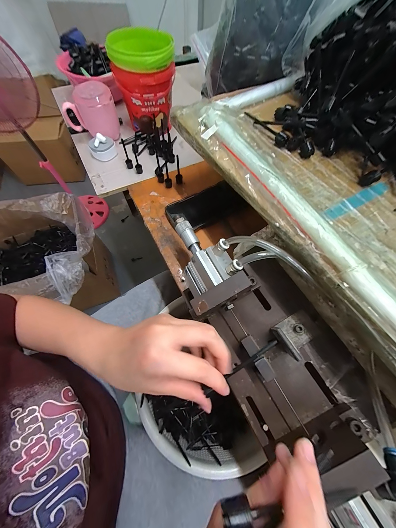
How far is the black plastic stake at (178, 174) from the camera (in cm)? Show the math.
Opposite edges: (178, 155), (179, 185)
True size ≈ 6.2 cm
Size in pixels = √((179 - 178)² + (185 - 155)²) = 30 px
Focal length ≈ 190 px
Distance = focal length × true size / size in pixels = 190 × 6.2 / 30 = 39.3 cm
